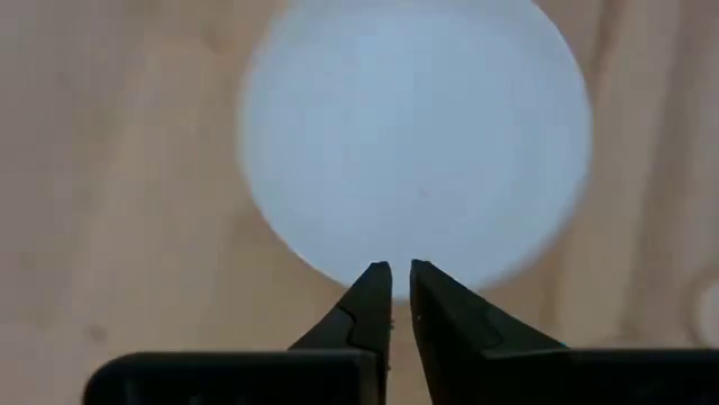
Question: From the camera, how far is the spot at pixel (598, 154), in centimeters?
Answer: 22.9 centimeters

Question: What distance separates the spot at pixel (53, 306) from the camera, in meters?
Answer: 0.225 meters

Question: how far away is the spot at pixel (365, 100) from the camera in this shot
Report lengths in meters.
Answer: 0.225 meters

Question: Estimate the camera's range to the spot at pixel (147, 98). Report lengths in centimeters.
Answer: 23.6 centimeters

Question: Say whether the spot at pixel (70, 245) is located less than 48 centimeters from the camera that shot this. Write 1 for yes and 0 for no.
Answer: 1

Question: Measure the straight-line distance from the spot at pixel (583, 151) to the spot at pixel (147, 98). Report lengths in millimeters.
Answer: 271 millimeters

